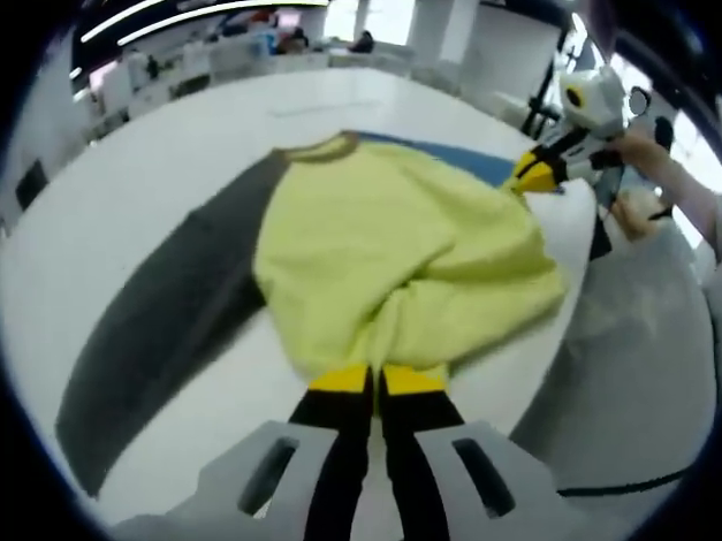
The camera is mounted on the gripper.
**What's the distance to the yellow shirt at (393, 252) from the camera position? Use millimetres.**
201 mm

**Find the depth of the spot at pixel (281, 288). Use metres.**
0.17 m

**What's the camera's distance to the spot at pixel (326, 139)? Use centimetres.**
33 cm

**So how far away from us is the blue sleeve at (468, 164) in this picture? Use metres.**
0.35 m

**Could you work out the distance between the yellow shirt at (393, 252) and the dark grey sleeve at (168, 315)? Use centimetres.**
19 cm

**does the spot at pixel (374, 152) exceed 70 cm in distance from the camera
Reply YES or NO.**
NO

